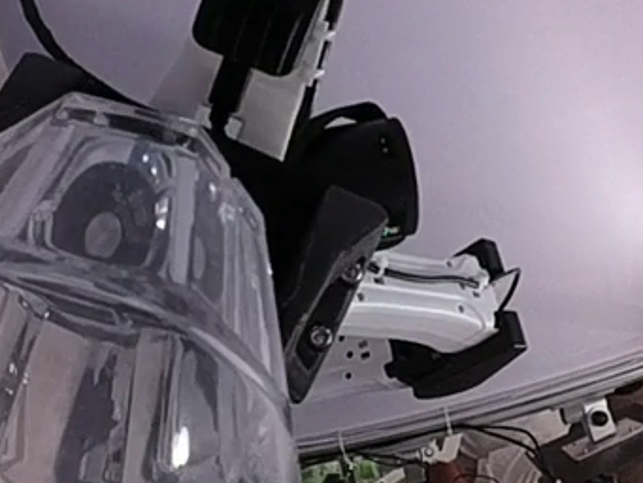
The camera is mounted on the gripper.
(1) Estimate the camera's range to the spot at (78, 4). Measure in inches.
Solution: 28 in
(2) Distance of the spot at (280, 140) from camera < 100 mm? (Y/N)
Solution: N
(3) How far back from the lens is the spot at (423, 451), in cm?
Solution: 93 cm
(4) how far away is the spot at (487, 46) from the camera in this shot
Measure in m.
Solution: 0.72 m
